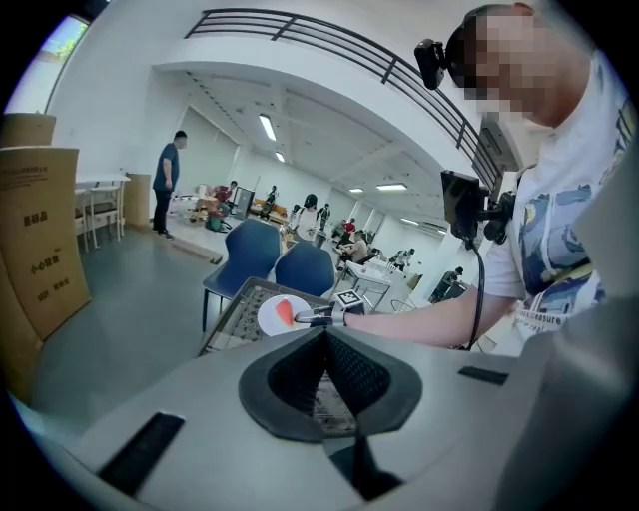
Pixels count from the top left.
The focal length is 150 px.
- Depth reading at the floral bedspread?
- This photo doesn't show any floral bedspread.
- Give me the depth of the plate.
- Close to 0.39 meters.
